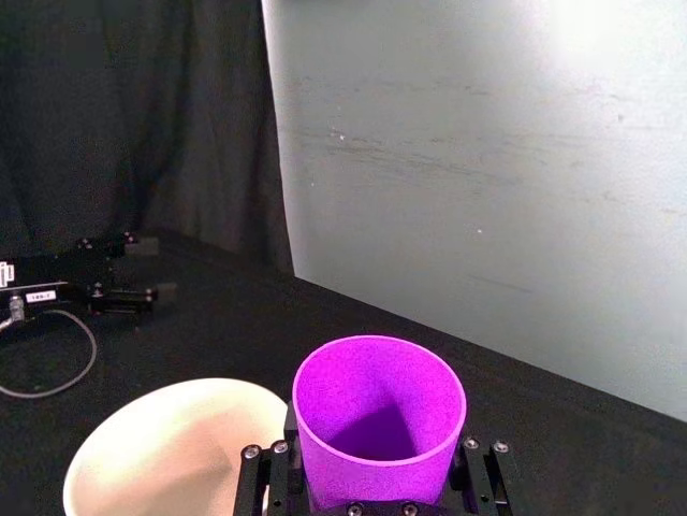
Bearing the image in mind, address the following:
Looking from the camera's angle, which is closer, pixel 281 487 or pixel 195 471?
pixel 281 487

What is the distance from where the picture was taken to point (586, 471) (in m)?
0.332

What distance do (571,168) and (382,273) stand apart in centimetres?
42.0

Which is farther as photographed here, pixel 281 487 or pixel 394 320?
pixel 394 320

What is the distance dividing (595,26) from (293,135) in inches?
23.92

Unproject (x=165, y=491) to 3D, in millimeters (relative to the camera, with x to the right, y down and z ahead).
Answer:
(-125, 164, 295)

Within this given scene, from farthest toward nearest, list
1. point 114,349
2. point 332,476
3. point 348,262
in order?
point 348,262 → point 114,349 → point 332,476

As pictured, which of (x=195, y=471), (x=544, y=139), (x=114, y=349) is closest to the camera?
(x=195, y=471)

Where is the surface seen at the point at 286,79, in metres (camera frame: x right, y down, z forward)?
(-0.126, -0.400, 0.938)

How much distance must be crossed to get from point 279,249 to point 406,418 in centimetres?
81.5

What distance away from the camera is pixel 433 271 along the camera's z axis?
84.0 cm

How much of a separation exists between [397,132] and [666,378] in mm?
599

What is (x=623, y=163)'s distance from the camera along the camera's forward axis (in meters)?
0.595

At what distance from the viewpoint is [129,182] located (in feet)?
2.762

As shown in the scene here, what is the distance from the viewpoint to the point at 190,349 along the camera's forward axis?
1.599 feet

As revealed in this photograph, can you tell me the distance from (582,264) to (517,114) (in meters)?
0.259

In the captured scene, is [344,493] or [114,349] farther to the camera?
[114,349]

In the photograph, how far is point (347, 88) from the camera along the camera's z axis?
846mm

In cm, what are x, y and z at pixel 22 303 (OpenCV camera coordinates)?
(-27.7, 3.9, 36.2)

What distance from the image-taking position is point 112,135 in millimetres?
798

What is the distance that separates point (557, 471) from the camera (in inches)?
13.09

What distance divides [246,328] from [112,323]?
17.2cm

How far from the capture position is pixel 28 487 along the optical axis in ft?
1.040
